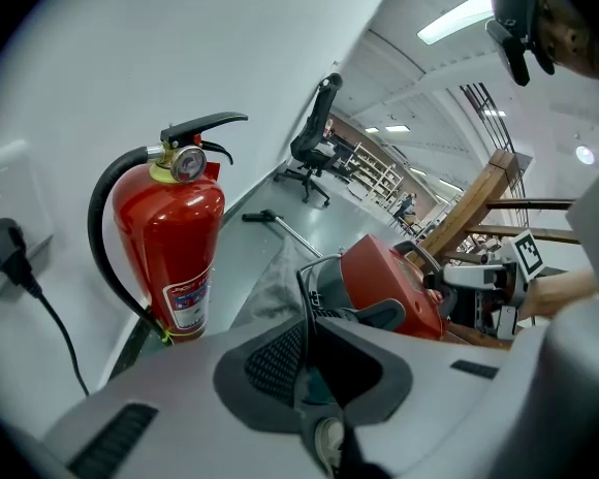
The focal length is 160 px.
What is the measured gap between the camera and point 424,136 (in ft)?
10.240

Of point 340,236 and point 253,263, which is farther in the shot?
point 340,236

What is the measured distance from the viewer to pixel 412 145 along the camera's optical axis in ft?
12.738

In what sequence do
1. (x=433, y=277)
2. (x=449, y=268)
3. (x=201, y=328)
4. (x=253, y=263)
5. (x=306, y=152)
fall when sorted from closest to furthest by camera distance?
(x=449, y=268)
(x=433, y=277)
(x=201, y=328)
(x=253, y=263)
(x=306, y=152)

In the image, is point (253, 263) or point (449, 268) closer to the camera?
point (449, 268)

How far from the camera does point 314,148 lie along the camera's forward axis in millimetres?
1239

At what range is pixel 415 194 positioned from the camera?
15.226ft

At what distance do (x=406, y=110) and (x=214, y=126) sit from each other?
489.3cm

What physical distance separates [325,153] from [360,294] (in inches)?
55.21

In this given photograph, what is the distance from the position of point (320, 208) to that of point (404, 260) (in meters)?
1.405

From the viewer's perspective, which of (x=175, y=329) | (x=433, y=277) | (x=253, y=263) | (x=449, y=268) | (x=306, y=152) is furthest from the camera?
(x=306, y=152)

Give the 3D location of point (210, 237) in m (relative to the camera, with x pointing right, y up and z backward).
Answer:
(-0.109, 0.002, -0.176)

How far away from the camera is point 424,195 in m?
4.561

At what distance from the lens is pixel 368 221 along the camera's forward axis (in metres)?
2.353

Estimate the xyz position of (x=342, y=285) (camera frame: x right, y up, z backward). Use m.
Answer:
(0.058, -0.063, -0.201)

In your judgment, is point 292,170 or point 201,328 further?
point 292,170

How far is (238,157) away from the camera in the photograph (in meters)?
0.483

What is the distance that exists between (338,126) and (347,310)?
6449 millimetres

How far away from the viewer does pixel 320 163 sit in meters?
1.337

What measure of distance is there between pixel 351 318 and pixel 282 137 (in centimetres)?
125.3

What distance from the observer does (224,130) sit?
0.309 metres

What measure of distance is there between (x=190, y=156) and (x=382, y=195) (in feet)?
18.904

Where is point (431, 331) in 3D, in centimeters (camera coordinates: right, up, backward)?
(14.8, -10.5, -12.6)
